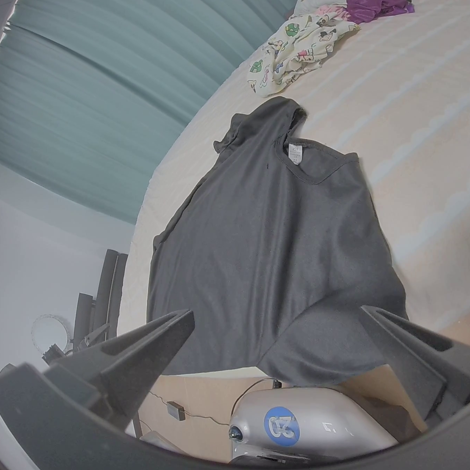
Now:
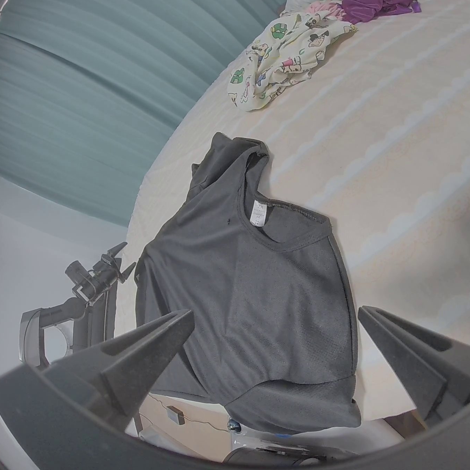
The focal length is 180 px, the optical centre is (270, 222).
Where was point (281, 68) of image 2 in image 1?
[297, 57]
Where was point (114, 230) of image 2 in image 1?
[121, 226]
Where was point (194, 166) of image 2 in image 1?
[216, 143]
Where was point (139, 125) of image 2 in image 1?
[150, 121]
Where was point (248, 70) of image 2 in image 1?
[266, 61]
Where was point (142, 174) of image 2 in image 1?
[150, 170]
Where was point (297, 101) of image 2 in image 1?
[310, 84]
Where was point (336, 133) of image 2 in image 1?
[346, 101]
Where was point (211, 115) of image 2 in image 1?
[226, 106]
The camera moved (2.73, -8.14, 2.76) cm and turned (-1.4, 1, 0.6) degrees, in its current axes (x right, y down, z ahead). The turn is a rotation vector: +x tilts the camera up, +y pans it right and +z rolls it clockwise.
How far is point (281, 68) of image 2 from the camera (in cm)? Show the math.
In image 1: (297, 57)
Lens distortion: too large to triangulate
Depth: about 26.1 cm
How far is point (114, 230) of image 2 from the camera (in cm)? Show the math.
In image 1: (121, 226)
Lens distortion: too large to triangulate
Depth: about 201.4 cm
